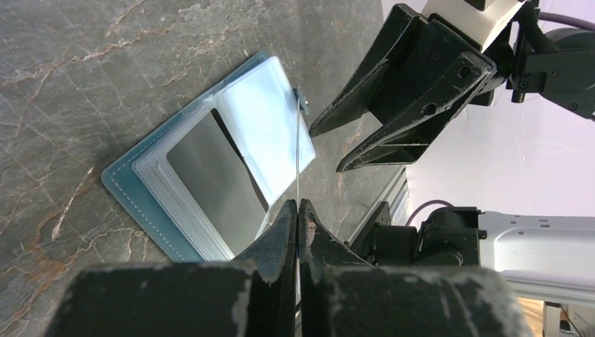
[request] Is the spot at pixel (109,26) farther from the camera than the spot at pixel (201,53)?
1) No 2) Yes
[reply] 1
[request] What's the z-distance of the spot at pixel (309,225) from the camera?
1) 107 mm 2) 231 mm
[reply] 1
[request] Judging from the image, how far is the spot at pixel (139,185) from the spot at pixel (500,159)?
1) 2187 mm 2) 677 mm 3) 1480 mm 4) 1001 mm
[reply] 2
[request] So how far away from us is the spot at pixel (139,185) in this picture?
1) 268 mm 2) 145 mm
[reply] 2
